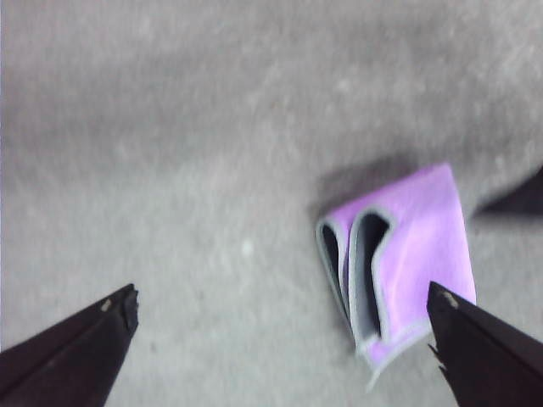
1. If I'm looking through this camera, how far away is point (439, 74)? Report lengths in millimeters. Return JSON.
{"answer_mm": 334}
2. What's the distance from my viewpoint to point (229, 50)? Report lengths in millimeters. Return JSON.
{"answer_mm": 265}
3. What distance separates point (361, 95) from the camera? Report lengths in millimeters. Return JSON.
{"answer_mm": 305}
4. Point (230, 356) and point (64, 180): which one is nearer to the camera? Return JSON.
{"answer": "point (64, 180)"}
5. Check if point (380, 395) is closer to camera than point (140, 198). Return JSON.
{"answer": false}
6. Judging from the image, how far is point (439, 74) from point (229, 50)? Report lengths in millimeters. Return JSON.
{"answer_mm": 186}
